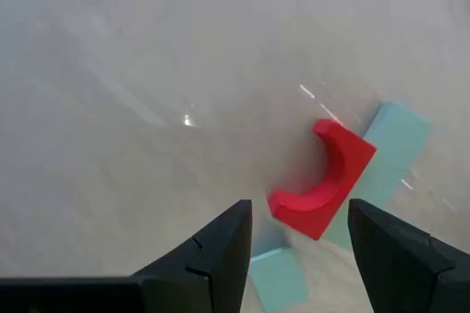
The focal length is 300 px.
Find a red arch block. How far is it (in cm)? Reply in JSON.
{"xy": [325, 183], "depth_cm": 18.5}
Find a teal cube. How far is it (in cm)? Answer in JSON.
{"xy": [276, 279], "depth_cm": 18.5}
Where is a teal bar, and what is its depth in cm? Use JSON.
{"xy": [392, 137], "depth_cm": 18.6}
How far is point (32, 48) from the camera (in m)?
0.165
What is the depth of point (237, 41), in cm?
17.5
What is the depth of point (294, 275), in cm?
18.8
